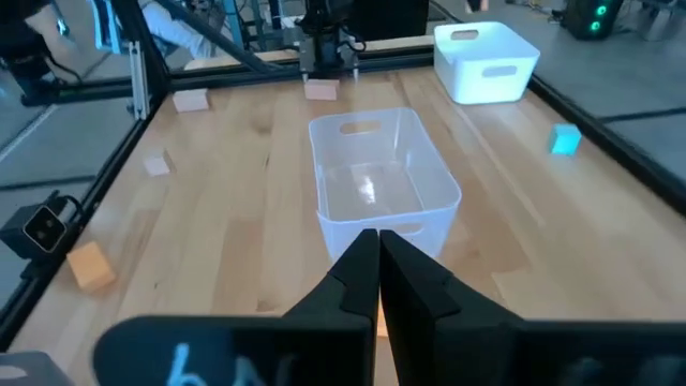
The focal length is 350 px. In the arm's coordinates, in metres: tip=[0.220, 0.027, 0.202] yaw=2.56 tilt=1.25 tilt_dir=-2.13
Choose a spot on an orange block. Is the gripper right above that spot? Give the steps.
Orange block: pixel (90, 265)
Going straight down, the gripper lands: below the picture
Gap right in the picture ~ -0.299 m
Gap up in the picture ~ 0.164 m
Picture right, in the arm's axes = (cos(yaw), sin(yaw)) = (cos(2.56), sin(2.56)) = (-0.836, 0.549)
Picture up, in the arm's axes = (-sin(yaw), cos(yaw)) = (-0.549, -0.836)
Move = gap right * picture right + gap up * picture up = -0.299 * (-0.836, 0.549) + 0.164 * (-0.549, -0.836) = (0.160, -0.301) m
Target = tip + move = (0.220, 0.027) + (0.160, -0.301) = (0.380, -0.274) m
Length of the move = sqrt(0.160**2 + (-0.301)**2) = 0.341 m
Lined up (within 0.02 m)? 0.341 >= 0.02, so no
